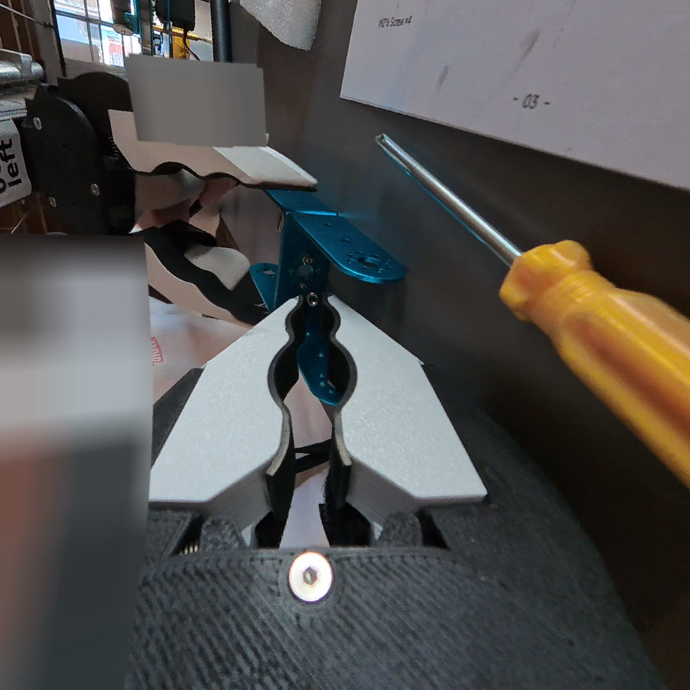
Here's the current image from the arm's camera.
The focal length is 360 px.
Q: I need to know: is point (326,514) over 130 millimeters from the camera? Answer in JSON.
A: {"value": true}
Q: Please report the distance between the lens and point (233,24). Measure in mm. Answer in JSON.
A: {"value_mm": 292}
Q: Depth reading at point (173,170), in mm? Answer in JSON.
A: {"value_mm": 158}
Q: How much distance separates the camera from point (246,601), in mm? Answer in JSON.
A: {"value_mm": 49}
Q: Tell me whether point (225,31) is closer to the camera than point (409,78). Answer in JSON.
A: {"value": false}
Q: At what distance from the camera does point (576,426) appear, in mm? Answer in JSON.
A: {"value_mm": 80}
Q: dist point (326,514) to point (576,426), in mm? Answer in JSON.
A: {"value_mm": 147}
